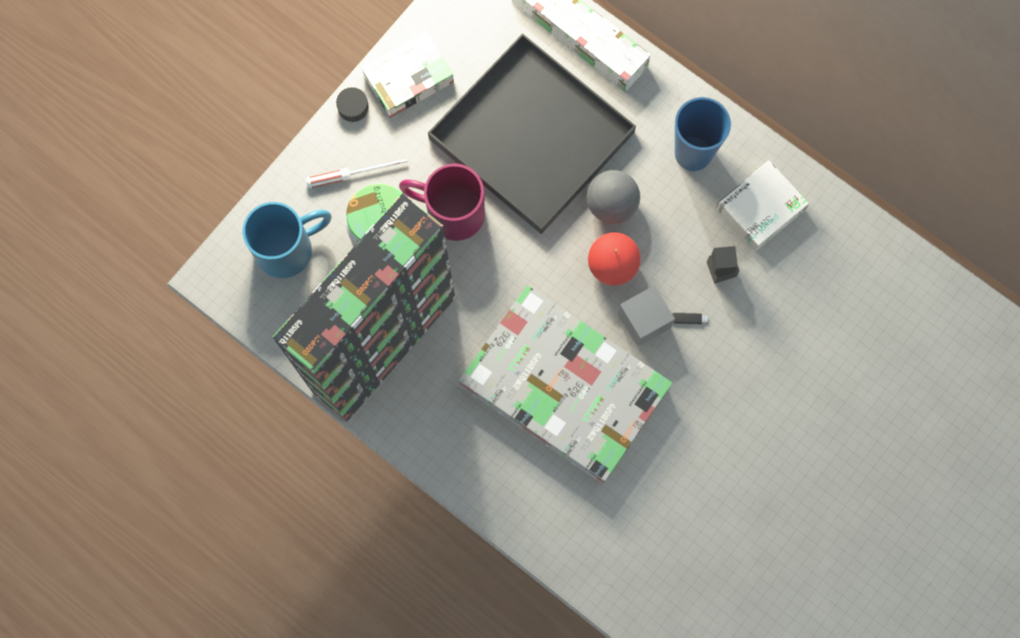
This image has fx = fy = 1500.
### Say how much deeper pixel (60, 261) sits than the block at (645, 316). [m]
The extra depth of pixel (60, 261) over the block at (645, 316) is 0.71 meters.

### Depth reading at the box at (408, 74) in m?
The depth of the box at (408, 74) is 1.91 meters.

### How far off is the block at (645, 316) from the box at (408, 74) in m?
The distance from the box at (408, 74) to the block at (645, 316) is 0.44 meters.

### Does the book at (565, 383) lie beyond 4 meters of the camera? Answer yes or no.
No

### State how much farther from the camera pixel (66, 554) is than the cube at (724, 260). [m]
How much farther pixel (66, 554) is than the cube at (724, 260) from the camera: 0.59 meters.

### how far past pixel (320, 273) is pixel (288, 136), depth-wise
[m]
The extra depth of pixel (288, 136) over pixel (320, 273) is 0.70 meters.

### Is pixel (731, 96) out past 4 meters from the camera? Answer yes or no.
No

